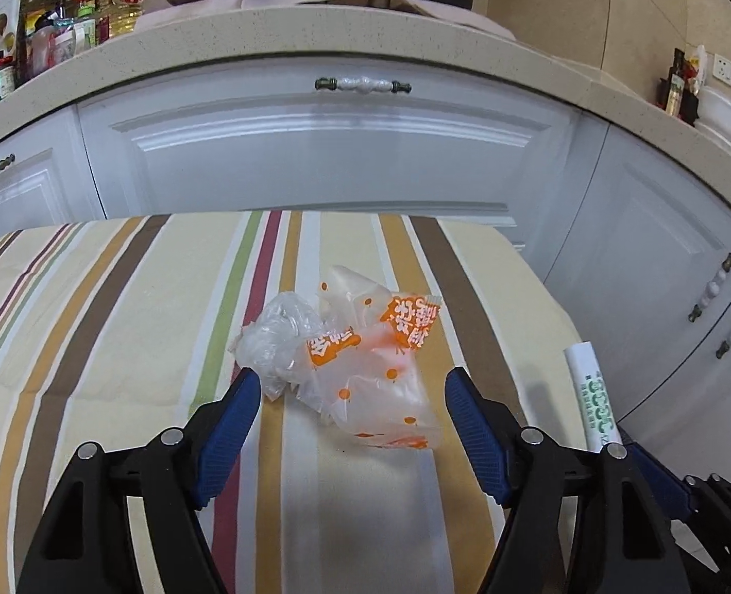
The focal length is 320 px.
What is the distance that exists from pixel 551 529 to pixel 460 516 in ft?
0.326

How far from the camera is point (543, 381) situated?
18.3 cm

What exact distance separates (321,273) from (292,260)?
0.029 meters

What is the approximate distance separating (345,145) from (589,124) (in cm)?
45.2

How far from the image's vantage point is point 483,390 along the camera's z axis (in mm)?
177

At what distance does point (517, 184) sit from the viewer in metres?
0.502

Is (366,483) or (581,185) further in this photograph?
(581,185)

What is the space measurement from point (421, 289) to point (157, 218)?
28.6 cm

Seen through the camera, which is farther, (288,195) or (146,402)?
(288,195)

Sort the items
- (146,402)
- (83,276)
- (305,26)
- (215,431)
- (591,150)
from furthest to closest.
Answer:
(591,150), (305,26), (83,276), (146,402), (215,431)

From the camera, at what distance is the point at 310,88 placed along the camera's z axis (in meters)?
0.322

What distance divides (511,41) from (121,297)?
55.3cm

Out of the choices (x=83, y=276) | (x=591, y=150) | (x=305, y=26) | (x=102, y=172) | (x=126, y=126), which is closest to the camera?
(x=83, y=276)

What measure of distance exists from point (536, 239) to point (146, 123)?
733 millimetres

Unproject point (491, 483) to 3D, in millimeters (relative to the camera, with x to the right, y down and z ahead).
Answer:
(33, 49, 68)

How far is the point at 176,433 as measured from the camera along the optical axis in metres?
0.071

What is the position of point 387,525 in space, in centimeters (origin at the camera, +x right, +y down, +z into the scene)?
(1.1, 10.5, 11.8)

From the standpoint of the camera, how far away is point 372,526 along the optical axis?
0.386ft

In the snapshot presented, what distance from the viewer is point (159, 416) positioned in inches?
5.58

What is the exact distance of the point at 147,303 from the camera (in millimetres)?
201

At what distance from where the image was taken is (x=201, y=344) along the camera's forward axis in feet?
0.598

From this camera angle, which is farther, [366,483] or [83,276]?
[83,276]

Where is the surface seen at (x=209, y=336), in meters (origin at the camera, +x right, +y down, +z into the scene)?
(-0.101, 0.026, 0.188)
